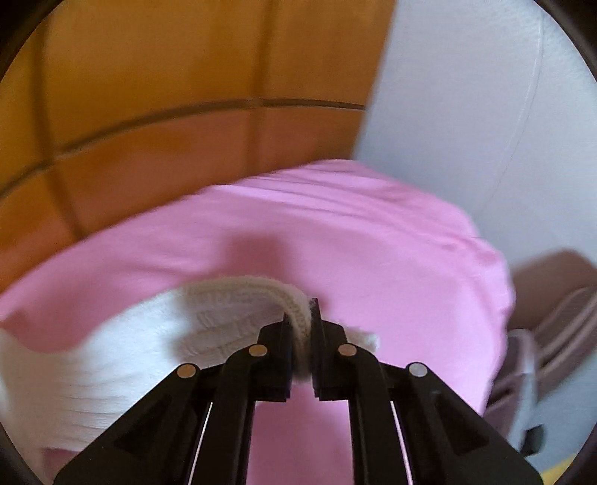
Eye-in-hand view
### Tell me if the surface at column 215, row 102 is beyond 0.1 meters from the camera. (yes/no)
Yes

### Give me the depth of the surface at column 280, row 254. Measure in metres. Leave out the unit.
0.315

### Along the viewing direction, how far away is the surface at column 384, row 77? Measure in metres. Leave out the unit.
0.461

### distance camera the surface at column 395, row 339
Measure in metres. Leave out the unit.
0.250

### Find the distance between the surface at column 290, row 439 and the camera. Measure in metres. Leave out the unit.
0.158

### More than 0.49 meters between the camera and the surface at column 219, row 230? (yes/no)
No

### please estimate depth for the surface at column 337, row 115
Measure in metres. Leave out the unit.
0.506

